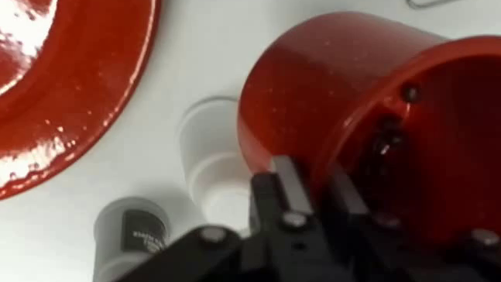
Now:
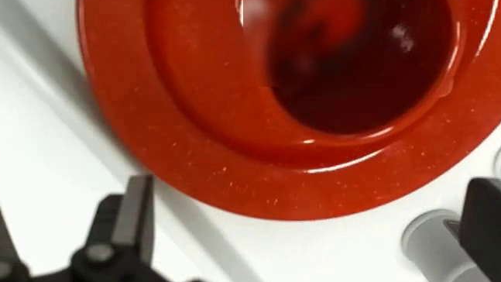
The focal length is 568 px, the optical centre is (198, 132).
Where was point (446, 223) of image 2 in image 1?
[125, 213]
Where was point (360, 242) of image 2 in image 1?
[46, 239]
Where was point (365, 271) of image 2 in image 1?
[65, 273]
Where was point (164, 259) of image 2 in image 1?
out of view
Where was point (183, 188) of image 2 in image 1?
out of view
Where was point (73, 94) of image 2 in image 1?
out of view
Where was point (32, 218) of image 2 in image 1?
out of view
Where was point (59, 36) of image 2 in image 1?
out of view
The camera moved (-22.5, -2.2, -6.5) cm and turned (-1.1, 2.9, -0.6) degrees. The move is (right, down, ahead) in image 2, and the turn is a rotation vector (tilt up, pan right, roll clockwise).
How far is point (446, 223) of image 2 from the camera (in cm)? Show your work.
Match in image 1: (125, 213)
Lens distortion: small
With the camera's turn undone = (125, 213) rotated by (1.1, -2.9, 0.6) degrees = (95, 202)
Parallax in x = 95 − 446 = -351 px
Pixels from centre = 95 − 198 = -103 px
Depth = (focal length × move right − pixels from centre × move ahead) / parallax = (568 × (-22.5) − (-103) × (-6.5)) / (-351) = (-12780 − 669.5) / (-351) = -13449.5 / (-351) = 38.3 cm
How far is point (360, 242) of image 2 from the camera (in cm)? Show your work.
Match in image 1: (46, 239)
Lens distortion: small
With the camera's turn undone = (46, 239) rotated by (1.1, -2.9, 0.6) degrees = (14, 228)
Parallax in x = 14 − 360 = -346 px
Pixels from centre = 14 − 198 = -184 px
Depth = (focal length × move right − pixels from centre × move ahead) / parallax = (568 × (-22.5) − (-184) × (-6.5)) / (-346) = (-12780 − 1196) / (-346) = -13976 / (-346) = 40.4 cm
